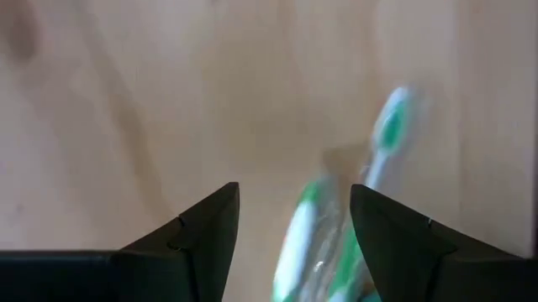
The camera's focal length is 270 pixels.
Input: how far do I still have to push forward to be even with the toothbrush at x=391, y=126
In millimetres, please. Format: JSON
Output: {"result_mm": 47}
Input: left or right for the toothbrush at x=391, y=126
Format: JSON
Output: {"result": "right"}
